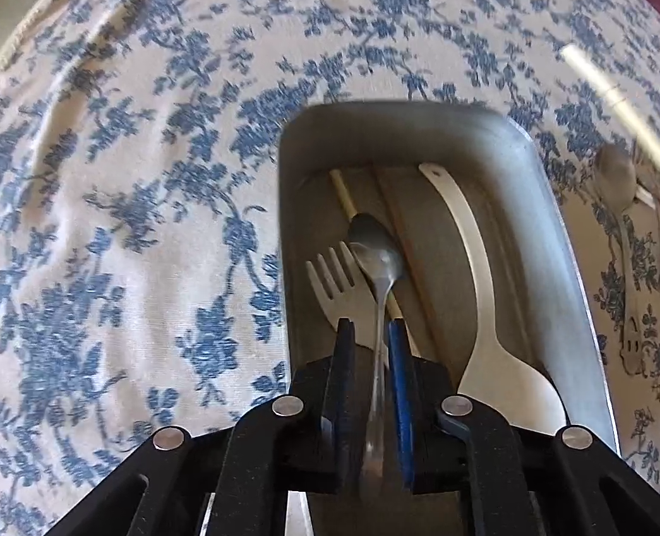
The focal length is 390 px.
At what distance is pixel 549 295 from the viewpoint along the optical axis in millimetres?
163

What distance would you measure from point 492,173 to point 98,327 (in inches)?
9.08

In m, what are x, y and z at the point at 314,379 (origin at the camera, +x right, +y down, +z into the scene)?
(-0.004, 0.028, 0.096)

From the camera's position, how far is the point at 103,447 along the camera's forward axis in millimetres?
153

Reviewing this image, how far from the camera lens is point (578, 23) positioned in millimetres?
320

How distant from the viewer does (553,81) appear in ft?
0.874

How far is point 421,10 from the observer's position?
0.946ft

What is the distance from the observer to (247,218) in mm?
203

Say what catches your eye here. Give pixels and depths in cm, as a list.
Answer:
- white fork (333, 285): 18.2 cm
- chopstick (342, 190): 20.6 cm
- metal spoon (377, 247): 19.0 cm
- white spoon (475, 260): 17.4 cm
- metal tray (534, 226): 17.1 cm

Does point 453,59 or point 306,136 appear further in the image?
point 453,59

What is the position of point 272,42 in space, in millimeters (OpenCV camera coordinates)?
(-48, -169, 258)

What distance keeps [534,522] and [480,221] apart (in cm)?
18.2

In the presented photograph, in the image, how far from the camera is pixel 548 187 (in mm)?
155

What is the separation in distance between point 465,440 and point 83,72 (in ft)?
1.128

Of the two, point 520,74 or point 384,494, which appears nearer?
point 384,494

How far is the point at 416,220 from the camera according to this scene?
0.669ft

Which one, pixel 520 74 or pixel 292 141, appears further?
pixel 520 74

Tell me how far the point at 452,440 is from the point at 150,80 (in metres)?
0.287
